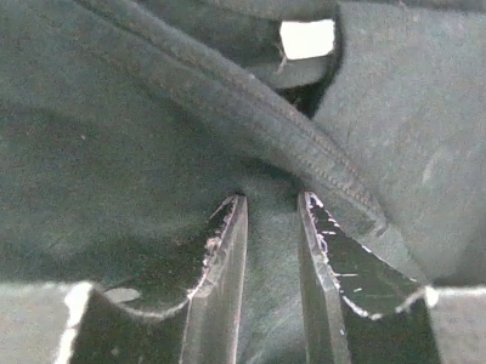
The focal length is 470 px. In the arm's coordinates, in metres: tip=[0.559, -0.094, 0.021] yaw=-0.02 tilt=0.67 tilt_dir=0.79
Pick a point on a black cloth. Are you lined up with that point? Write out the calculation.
Black cloth: at (476, 121)
Spot straight below the gripper: (262, 193)
Gap right in the image ≈ 0.099 m
Gap up in the image ≈ 0.006 m
Image right, in the arm's axes = (cos(yaw), sin(yaw)) = (cos(-0.02), sin(-0.02)) = (1.000, -0.020)
Image up, in the arm's axes = (-sin(yaw), cos(yaw)) = (0.020, 1.000)
Move = gap right × image right + gap up × image up = 0.099 × (1.000, -0.020) + 0.006 × (0.020, 1.000) = (0.099, 0.004) m
Goal = tip + move = (0.559, -0.094) + (0.099, 0.004) = (0.658, -0.090) m
Length of the move = √(0.099² + 0.004²) = 0.099 m
Lined up (within 0.02 m)? 0.099 ≥ 0.02, so no
